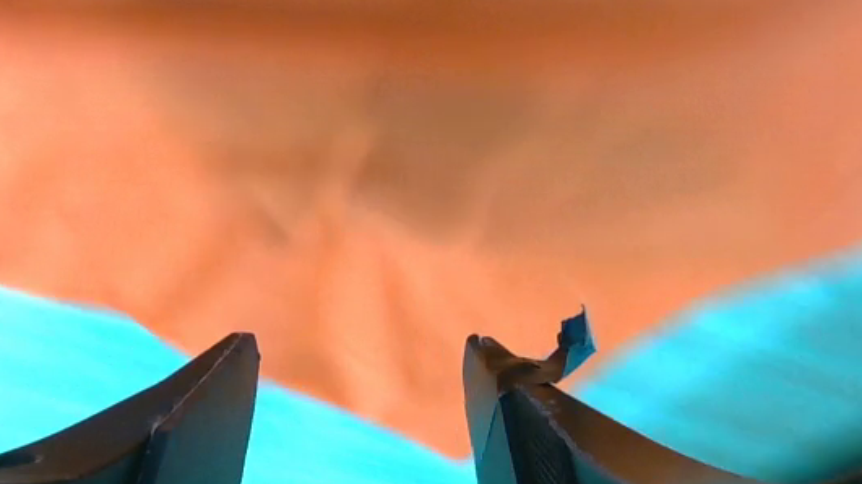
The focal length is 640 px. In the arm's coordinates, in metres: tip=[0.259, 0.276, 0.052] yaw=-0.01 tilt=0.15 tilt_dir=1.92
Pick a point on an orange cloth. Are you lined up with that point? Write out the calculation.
Orange cloth: pixel (364, 125)
Spot straight below the gripper: (367, 241)
Offset right in the image ≈ -0.001 m
Offset up in the image ≈ 0.037 m
Image right, in the arm's axes = (cos(yaw), sin(yaw)) = (cos(-0.01), sin(-0.01)) = (1.000, -0.010)
Image up, in the arm's axes = (-sin(yaw), cos(yaw)) = (0.010, 1.000)
Move = offset right × image right + offset up × image up = -0.001 × (1.000, -0.010) + 0.037 × (0.010, 1.000) = (-0.001, 0.037) m
New position = tip + move = (0.259, 0.276) + (-0.001, 0.037) = (0.258, 0.313) m
Length of the move = √((-0.001)² + 0.037²) = 0.037 m
Lined up (within 0.02 m)? 0.037 ≥ 0.02, so no
